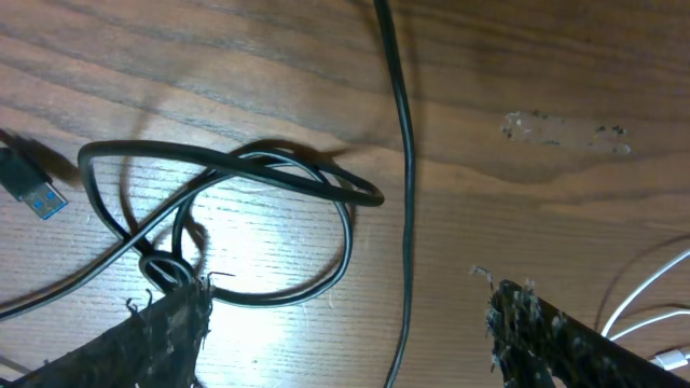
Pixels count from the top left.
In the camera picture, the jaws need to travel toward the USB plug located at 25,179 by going up.
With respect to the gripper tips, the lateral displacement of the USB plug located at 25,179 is 139 millimeters to the left.
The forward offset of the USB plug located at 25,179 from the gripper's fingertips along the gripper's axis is 68 millimeters.
